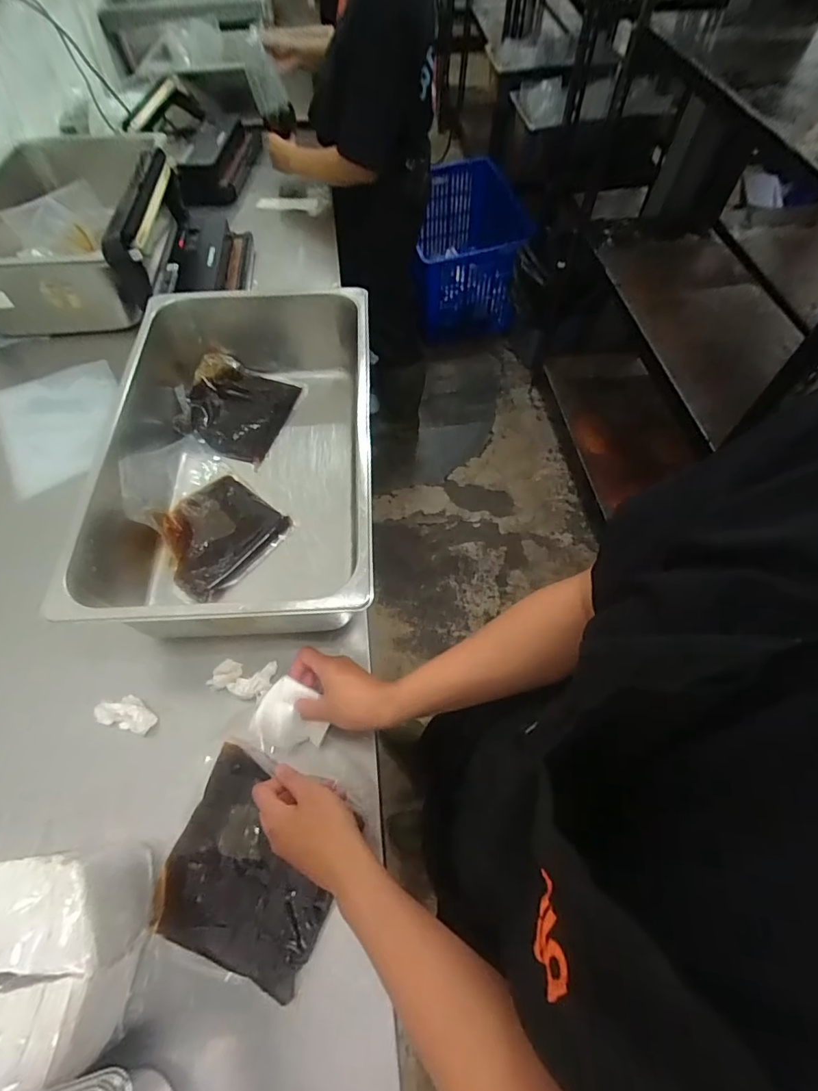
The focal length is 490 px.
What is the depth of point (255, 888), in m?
0.463
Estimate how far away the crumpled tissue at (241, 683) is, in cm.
57.8
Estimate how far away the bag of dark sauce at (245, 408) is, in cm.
78.2
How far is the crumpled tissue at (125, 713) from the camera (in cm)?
55.7
